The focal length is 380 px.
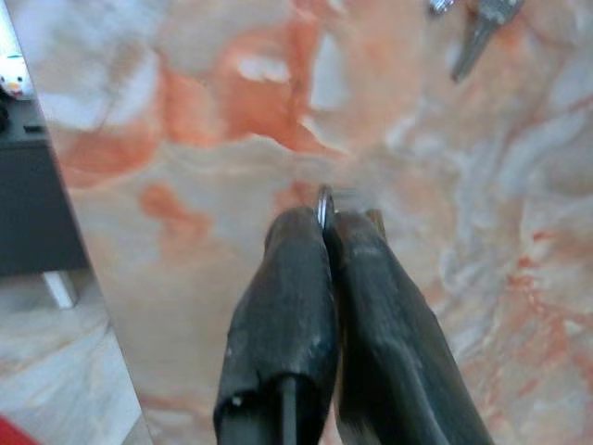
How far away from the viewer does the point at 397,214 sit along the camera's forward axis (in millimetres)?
245

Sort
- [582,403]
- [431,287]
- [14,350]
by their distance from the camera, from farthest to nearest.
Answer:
[14,350], [582,403], [431,287]

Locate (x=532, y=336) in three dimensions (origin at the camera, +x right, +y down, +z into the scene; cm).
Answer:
(21.9, 11.0, 33.8)

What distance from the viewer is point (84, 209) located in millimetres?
205

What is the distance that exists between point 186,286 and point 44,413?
3.042 ft

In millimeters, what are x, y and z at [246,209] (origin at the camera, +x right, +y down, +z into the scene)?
(-28, -4, 223)

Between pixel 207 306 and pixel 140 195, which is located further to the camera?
pixel 207 306

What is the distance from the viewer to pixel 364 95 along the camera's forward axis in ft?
0.67

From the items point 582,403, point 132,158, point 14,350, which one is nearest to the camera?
point 132,158

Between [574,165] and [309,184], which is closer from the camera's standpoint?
[309,184]

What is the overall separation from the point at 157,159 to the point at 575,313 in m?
0.38

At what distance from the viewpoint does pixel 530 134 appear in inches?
9.31

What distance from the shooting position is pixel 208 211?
0.718 ft

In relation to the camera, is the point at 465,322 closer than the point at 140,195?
No

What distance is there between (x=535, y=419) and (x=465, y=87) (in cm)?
40.5

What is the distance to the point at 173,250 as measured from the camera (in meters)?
0.23

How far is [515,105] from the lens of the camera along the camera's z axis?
224 mm

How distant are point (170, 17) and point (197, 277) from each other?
0.482 feet

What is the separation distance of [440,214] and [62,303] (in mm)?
1165

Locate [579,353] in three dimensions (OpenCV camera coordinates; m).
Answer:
(0.286, 0.137, 0.370)

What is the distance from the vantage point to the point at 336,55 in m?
0.19

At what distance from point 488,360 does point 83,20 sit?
39.1cm

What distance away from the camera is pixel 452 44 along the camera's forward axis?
0.20 m
